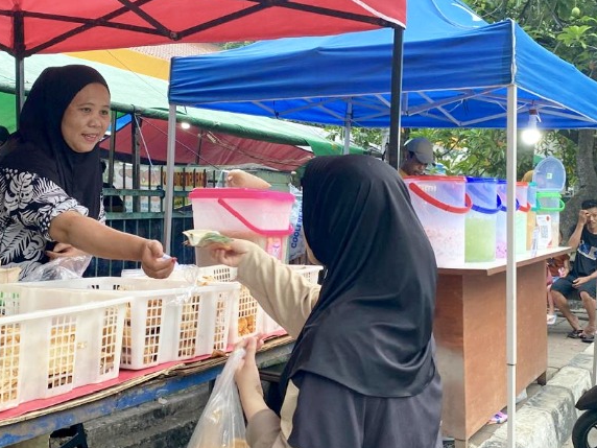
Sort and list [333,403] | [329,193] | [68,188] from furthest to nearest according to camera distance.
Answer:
[68,188] > [329,193] > [333,403]

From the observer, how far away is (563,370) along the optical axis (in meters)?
6.14

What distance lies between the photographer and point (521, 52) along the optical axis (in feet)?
11.9

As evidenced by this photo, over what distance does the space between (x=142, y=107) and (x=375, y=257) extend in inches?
221

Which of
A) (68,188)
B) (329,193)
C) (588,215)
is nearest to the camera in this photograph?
(329,193)

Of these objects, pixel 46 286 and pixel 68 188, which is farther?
pixel 68 188

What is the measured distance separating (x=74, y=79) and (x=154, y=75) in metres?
7.90

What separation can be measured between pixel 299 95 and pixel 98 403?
300 cm

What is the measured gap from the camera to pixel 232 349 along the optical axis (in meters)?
2.49

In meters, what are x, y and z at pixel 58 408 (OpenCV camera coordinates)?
(-0.61, 0.47, 1.73)

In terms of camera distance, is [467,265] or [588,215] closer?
[467,265]

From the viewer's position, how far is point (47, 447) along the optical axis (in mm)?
2708

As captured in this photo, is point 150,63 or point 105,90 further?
point 150,63

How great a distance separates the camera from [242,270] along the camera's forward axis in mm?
2428

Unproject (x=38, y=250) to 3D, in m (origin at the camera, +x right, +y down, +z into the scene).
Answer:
(-0.96, 0.10, 2.53)

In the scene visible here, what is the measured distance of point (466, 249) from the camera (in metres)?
4.37

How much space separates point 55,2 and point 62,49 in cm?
48

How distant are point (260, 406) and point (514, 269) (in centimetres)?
206

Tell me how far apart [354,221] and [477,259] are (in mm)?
2717

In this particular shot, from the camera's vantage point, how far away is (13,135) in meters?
2.72

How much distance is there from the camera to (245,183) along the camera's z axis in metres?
3.24

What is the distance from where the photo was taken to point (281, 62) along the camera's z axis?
447cm

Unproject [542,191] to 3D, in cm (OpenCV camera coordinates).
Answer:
(200, -26, 590)
